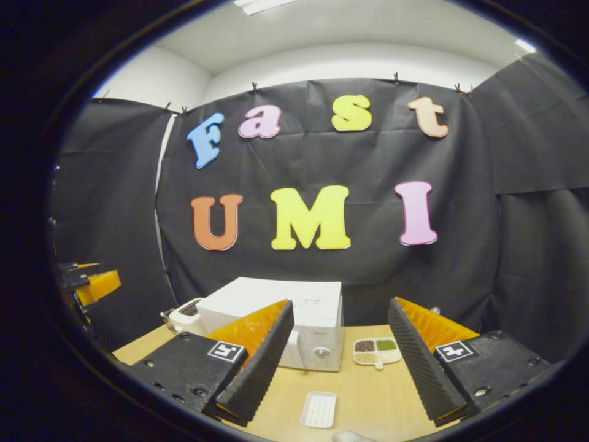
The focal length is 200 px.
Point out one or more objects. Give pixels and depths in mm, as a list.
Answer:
- divided food plate [377,351]: 483 mm

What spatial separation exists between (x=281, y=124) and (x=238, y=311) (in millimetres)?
960

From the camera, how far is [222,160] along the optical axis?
1010 mm

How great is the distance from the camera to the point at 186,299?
1.10m

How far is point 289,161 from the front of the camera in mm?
912

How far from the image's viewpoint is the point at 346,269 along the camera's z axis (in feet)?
2.72

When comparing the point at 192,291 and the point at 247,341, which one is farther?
the point at 192,291

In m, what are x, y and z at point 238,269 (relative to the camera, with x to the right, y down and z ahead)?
(-0.301, 0.277, 0.975)

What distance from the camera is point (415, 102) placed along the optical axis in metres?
0.70

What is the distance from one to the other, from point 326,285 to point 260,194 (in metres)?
0.56

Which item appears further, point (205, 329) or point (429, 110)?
point (429, 110)

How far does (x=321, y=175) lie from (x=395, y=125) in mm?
473

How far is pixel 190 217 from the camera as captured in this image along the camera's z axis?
106.1 cm

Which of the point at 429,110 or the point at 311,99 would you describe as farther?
the point at 311,99

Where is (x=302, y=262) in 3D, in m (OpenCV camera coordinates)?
(0.032, 0.216, 0.893)

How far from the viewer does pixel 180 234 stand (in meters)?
1.08

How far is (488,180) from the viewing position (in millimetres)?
559

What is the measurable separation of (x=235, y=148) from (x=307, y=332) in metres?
1.01
